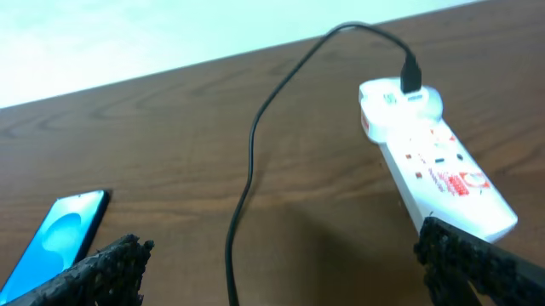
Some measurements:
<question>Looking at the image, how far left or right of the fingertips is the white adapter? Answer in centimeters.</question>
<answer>right: 14.1 cm</answer>
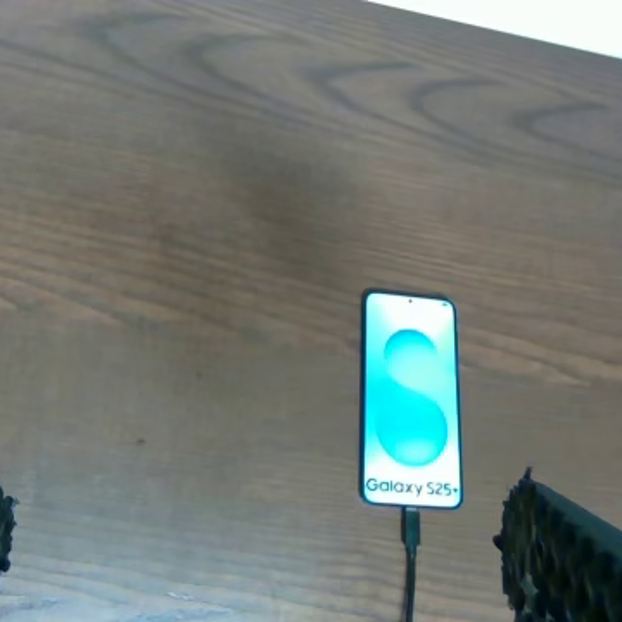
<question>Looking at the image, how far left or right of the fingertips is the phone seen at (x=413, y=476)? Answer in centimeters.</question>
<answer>right: 10.8 cm</answer>
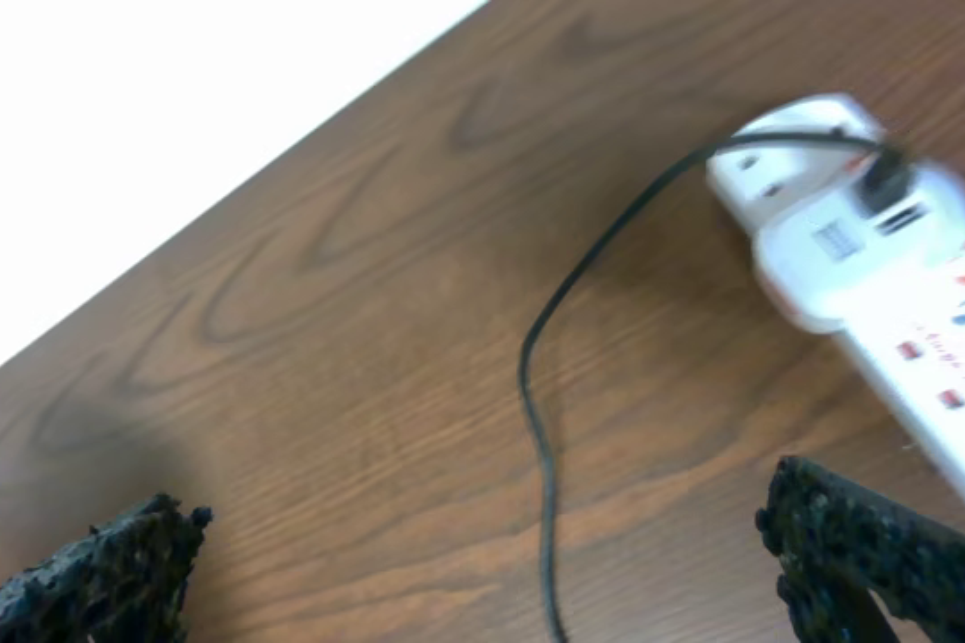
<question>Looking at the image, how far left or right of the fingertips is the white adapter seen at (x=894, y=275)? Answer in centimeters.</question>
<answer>right: 16.4 cm</answer>
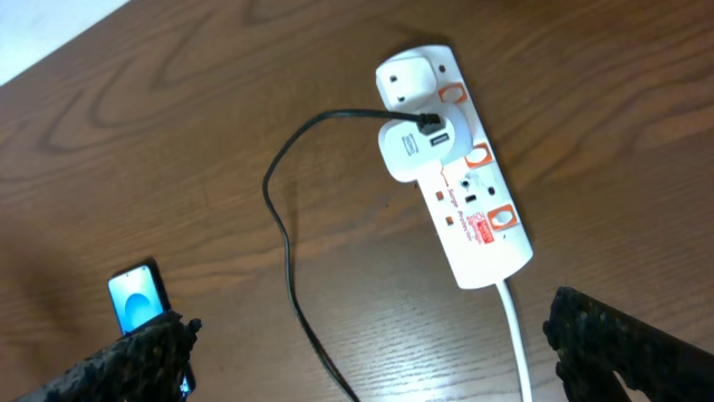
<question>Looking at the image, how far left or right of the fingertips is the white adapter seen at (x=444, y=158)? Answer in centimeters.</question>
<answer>right: 6.7 cm</answer>
